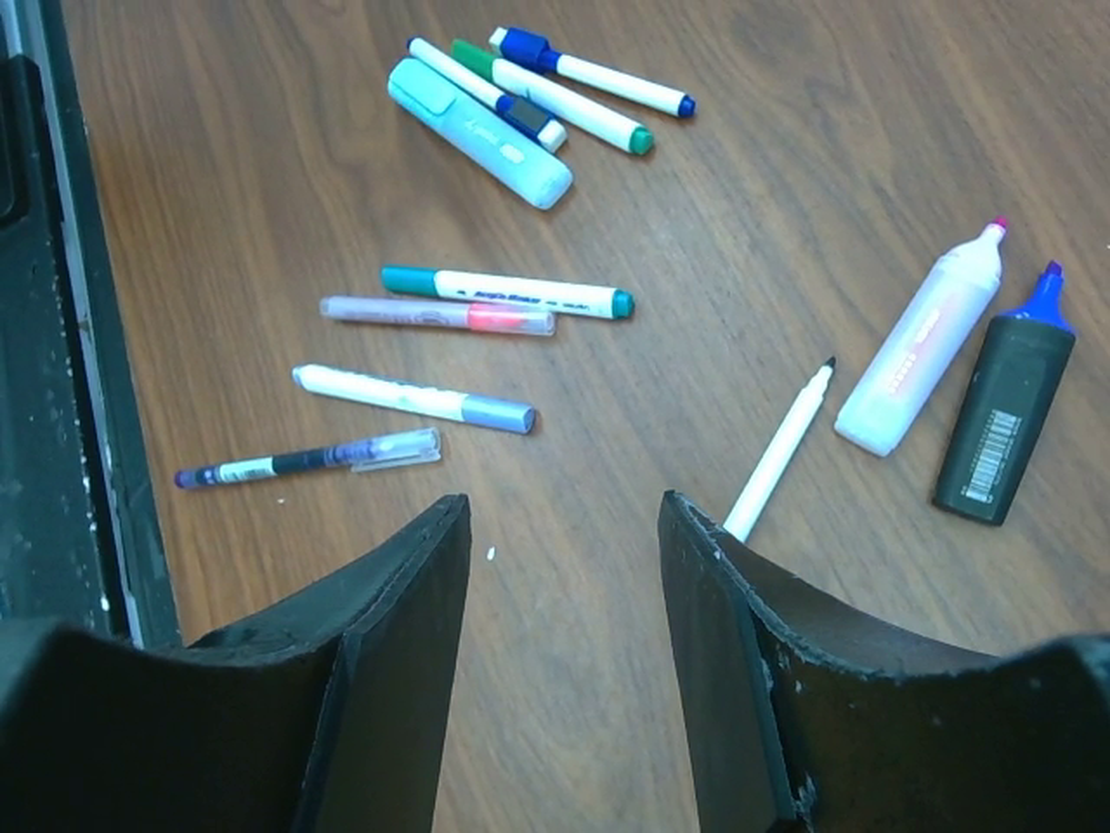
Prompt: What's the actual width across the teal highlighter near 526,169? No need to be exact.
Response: 2cm

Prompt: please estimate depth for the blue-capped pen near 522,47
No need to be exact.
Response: 33cm

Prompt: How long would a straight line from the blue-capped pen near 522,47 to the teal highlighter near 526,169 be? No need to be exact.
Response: 7cm

